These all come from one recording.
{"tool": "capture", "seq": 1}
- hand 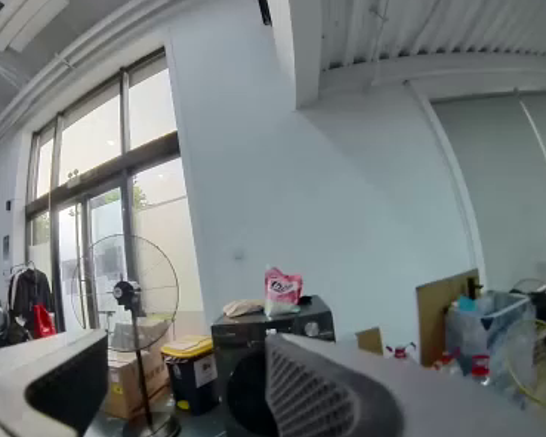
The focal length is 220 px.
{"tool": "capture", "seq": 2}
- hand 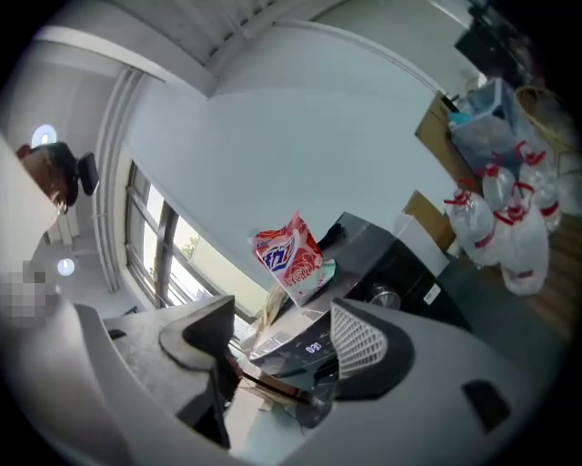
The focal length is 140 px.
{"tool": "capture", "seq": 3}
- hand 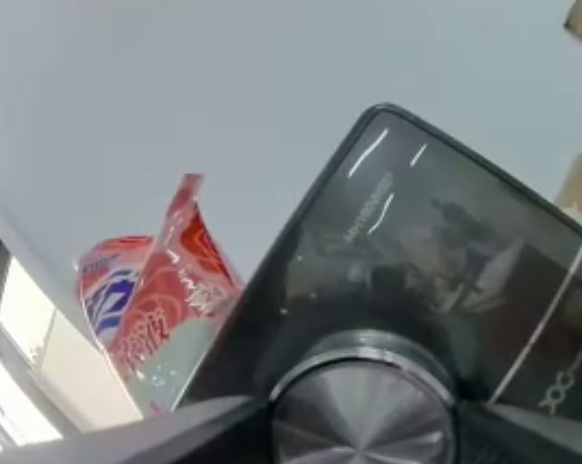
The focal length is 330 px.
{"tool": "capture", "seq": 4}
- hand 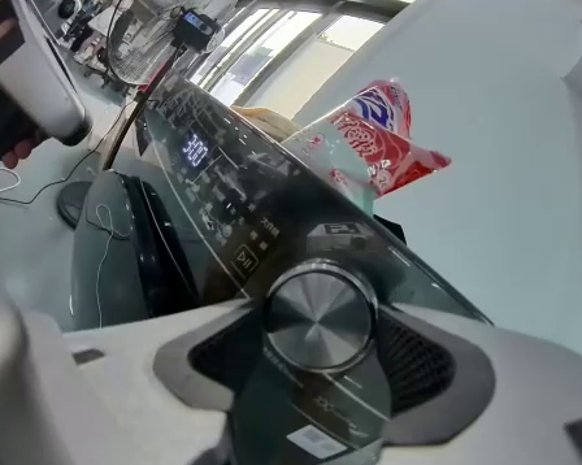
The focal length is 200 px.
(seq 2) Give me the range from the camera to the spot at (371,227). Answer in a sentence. The z-distance from the camera to the spot at (371,227) is 0.30 m.
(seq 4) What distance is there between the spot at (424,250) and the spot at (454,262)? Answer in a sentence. A straight line from the spot at (424,250) to the spot at (454,262) would be 0.14 m long.
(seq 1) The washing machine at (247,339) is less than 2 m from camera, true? Yes
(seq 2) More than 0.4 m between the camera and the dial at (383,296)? No
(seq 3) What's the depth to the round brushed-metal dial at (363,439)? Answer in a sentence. From the lens, the round brushed-metal dial at (363,439) is about 0.08 m away.
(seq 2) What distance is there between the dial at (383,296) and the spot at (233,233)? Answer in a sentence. As the crow flies, the dial at (383,296) to the spot at (233,233) is 1.13 m.
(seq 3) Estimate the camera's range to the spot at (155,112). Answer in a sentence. The camera is separated from the spot at (155,112) by 1.04 m.
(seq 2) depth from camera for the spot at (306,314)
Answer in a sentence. Seen from the camera, the spot at (306,314) lies at a depth of 0.31 m.
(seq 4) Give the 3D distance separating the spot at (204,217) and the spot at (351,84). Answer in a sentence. Measured point to point, the spot at (204,217) and the spot at (351,84) are 1.16 m apart.
